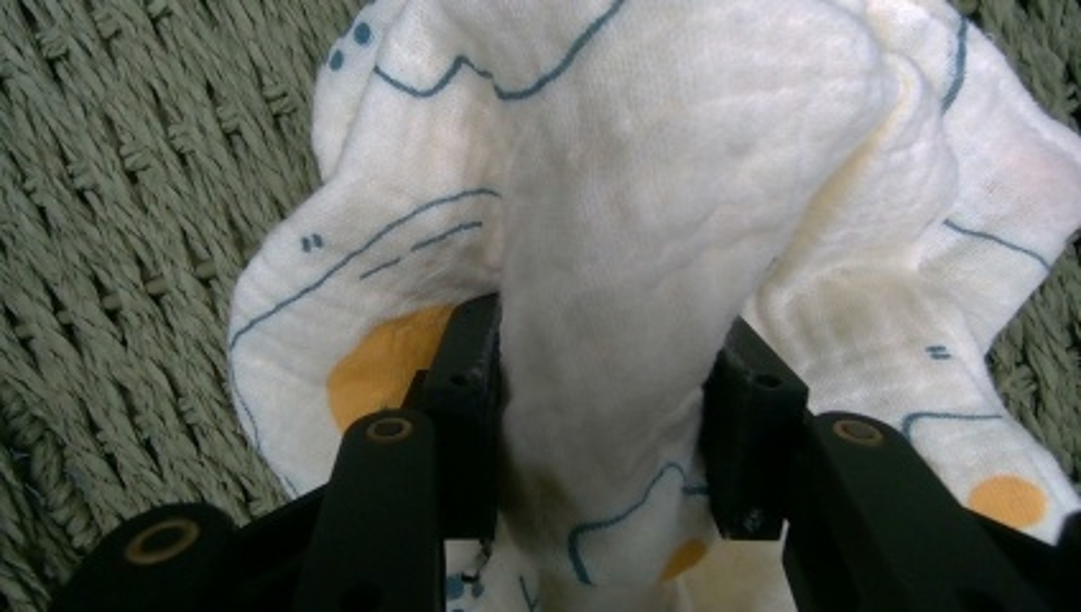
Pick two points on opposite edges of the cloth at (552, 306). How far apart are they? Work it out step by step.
True span ≈ 12.8 cm
Endpoints: (235, 306), (1015, 306)
Span in the image = 1015 - 235 = 780 px
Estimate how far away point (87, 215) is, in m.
0.111
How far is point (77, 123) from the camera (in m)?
0.108
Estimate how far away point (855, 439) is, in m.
0.067
